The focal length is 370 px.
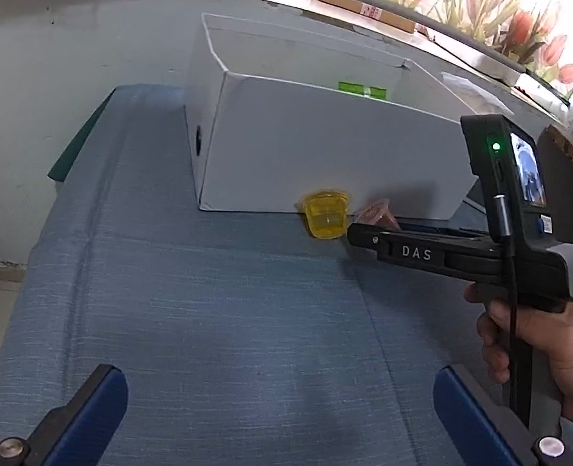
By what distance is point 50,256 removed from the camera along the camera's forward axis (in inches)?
8.83

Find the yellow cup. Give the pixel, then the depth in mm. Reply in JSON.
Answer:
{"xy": [327, 216], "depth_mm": 305}

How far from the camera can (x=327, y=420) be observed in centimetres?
20.0

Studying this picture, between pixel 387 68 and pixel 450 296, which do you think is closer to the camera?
pixel 450 296

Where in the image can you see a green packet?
(361, 88)

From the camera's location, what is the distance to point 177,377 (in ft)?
0.640

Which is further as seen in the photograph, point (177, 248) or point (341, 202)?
point (341, 202)

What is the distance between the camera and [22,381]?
15.9 cm

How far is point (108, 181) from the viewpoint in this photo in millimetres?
294

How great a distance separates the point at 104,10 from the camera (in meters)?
0.442

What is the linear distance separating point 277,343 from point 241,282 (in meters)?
0.052

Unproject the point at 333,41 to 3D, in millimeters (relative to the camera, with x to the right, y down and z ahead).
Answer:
(58, -238, 418)

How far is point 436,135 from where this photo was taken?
0.995 feet

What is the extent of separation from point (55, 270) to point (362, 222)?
24.4cm

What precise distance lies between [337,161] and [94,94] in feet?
1.520

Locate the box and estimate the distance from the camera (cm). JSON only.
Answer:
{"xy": [321, 155], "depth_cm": 28.7}

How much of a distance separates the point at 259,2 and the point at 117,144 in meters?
0.325

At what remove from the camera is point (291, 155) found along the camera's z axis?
280 millimetres

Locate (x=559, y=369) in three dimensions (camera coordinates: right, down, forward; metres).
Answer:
(0.161, 0.077, 0.165)

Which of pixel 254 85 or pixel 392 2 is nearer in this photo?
pixel 254 85
